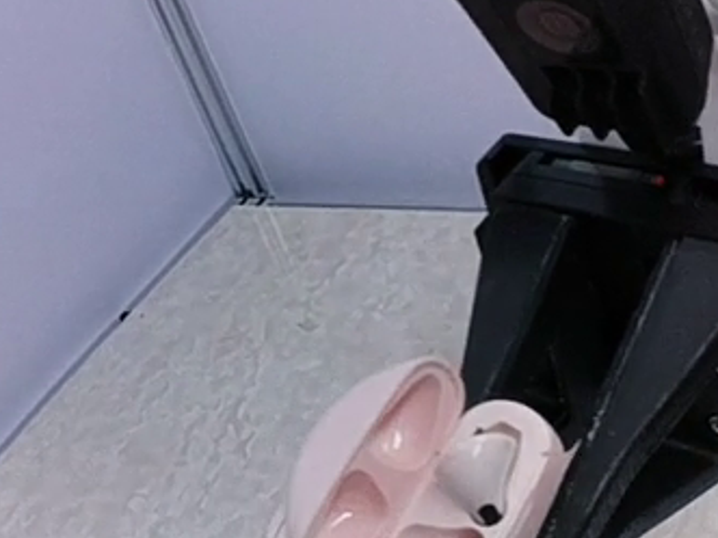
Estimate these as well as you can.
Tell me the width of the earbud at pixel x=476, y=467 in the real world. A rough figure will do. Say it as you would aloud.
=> Thirteen millimetres
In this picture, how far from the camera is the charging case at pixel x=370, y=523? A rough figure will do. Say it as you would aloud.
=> One hundred thirty-three millimetres
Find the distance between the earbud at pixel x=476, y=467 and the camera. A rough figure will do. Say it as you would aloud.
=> One hundred thirty-two millimetres
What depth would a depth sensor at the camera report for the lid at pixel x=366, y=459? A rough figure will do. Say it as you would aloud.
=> One hundred thirty-two millimetres
